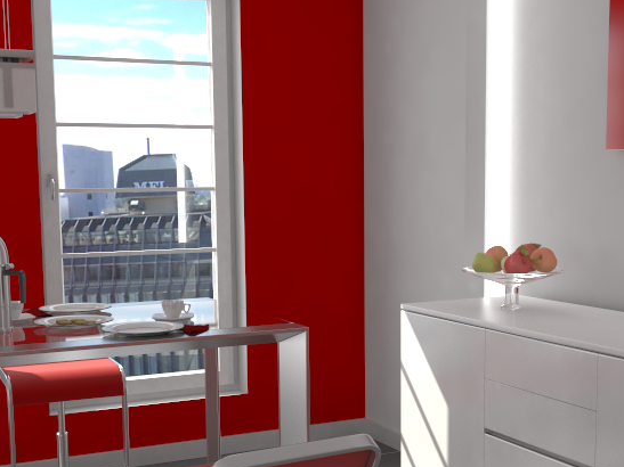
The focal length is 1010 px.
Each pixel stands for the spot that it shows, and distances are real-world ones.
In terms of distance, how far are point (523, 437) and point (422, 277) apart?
61.3 inches

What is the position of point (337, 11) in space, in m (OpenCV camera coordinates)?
(0.13, -1.14, 5.31)

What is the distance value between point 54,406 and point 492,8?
280 centimetres

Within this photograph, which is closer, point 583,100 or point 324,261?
point 583,100

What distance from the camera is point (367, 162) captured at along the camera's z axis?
212 inches

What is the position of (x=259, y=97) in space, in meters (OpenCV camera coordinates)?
(-0.26, -0.68, 5.14)

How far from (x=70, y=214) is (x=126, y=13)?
1.00 metres

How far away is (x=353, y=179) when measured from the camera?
539 centimetres

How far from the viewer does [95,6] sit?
490 cm

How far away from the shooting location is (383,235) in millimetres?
5249

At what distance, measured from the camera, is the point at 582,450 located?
3.18 metres

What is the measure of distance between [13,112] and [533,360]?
6.03ft

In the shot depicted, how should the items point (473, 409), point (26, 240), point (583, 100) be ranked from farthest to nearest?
point (26, 240)
point (583, 100)
point (473, 409)

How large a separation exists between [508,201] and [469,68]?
24.4 inches

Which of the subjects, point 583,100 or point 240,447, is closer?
point 583,100

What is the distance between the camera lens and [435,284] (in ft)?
15.8

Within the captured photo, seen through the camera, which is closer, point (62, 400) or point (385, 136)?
point (62, 400)

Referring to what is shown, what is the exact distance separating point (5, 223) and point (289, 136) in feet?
4.83

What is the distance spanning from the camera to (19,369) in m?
3.56

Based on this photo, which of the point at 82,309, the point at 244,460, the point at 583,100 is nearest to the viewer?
the point at 244,460

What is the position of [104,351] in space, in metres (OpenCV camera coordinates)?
(-0.52, 0.30, 2.53)

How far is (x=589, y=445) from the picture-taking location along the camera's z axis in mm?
3146

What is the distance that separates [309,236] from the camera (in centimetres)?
530
